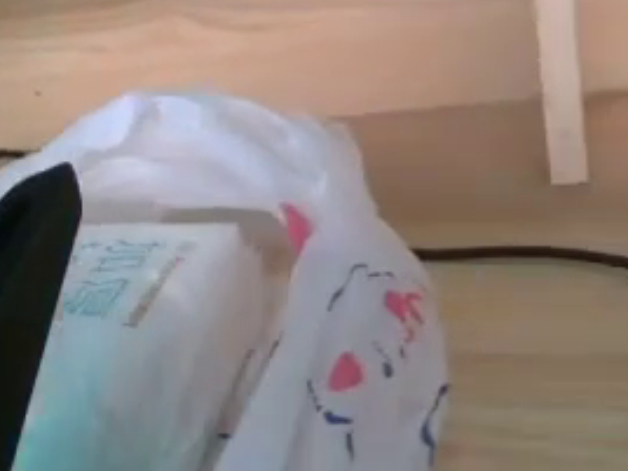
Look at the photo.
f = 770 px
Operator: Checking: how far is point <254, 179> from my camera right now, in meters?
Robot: 0.288
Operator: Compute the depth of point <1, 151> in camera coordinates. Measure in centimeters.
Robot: 57.7
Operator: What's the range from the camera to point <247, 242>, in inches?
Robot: 11.9
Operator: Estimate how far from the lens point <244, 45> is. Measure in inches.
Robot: 18.7
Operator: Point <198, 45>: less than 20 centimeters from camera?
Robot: No
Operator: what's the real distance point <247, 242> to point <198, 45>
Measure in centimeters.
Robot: 22.6
